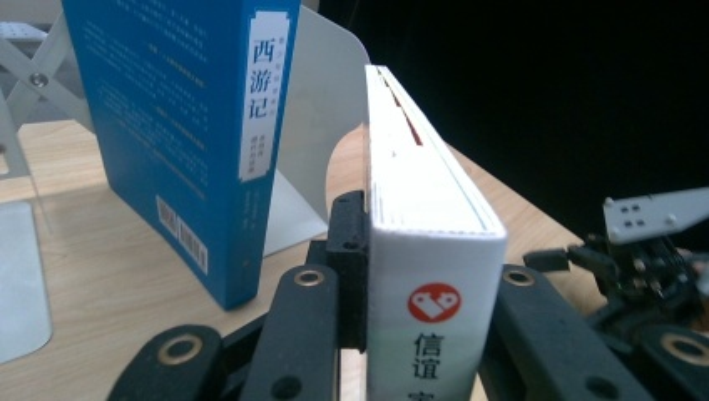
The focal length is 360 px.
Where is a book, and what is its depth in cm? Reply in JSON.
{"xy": [438, 234], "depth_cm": 5.5}
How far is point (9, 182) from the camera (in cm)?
29.6
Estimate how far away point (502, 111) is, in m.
1.173
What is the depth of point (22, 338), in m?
0.216
